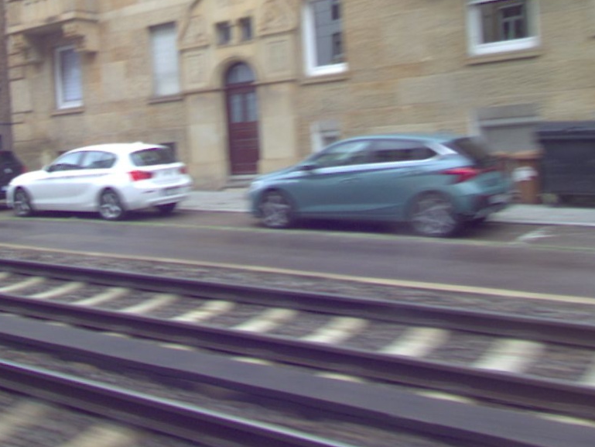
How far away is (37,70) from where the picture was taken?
2121cm

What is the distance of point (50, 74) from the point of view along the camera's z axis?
2137 cm

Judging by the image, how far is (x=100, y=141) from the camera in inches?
812

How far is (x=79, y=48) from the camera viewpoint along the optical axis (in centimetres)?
1974

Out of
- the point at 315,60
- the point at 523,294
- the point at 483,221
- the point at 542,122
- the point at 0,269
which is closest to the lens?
the point at 523,294

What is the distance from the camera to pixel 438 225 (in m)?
12.3

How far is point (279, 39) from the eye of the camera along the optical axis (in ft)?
56.9

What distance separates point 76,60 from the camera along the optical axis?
66.1ft

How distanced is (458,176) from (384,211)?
114 centimetres

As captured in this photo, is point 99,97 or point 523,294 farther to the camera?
point 99,97

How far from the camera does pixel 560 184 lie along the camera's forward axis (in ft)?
46.3

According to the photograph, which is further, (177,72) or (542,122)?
(177,72)

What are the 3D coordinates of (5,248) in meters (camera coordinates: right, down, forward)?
(-5.18, 0.48, 13.19)

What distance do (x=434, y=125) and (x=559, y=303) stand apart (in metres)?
8.39

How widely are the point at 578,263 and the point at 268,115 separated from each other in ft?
29.0

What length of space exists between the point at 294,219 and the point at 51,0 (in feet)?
37.3

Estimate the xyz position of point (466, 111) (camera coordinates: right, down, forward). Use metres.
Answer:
(3.15, -2.12, 15.76)

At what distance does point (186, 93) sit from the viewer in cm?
1886

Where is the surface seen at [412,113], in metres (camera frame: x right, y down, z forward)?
(2.25, -2.17, 16.26)

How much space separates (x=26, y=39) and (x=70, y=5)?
6.38 feet

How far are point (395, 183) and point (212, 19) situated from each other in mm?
8464

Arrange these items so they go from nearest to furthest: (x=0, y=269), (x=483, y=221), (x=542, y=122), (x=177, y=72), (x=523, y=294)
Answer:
(x=523, y=294), (x=0, y=269), (x=483, y=221), (x=542, y=122), (x=177, y=72)

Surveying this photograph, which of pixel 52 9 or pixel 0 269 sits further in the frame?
pixel 52 9
